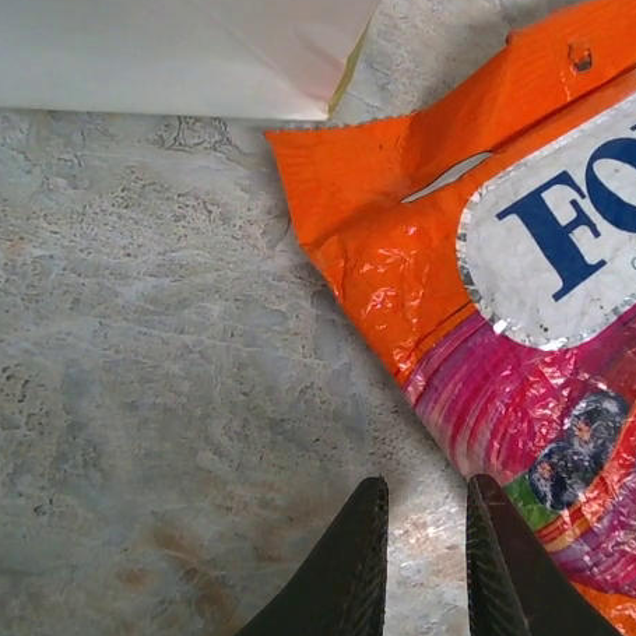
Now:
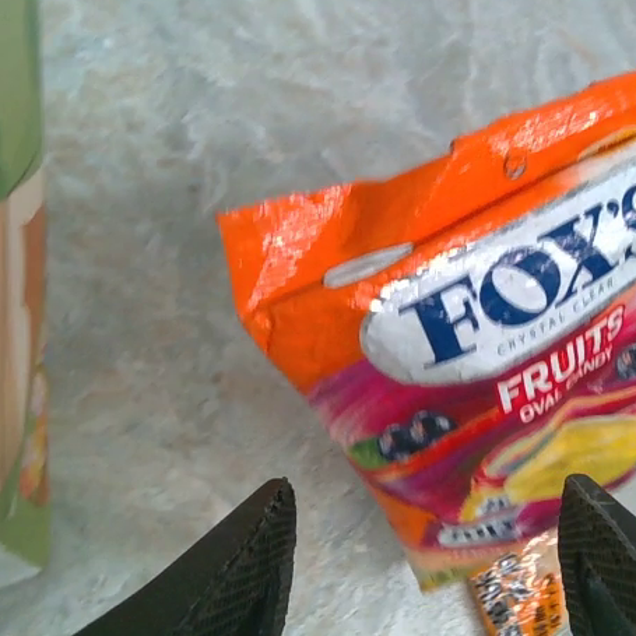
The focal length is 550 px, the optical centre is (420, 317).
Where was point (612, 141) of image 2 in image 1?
moved
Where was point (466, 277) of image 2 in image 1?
moved
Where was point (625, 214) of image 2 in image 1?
moved
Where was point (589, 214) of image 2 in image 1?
moved
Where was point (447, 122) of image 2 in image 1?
out of view
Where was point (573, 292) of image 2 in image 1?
moved
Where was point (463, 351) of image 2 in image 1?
moved
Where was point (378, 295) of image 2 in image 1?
moved
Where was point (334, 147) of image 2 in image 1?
out of view
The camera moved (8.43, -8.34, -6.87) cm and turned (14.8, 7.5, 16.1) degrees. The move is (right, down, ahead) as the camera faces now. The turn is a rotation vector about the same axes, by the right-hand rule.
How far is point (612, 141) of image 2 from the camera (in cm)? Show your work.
Same point in image 1: it moved, so can't triangulate
Depth: about 14.0 cm
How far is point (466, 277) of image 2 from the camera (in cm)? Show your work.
Same point in image 1: it moved, so can't triangulate
Depth: about 12.8 cm
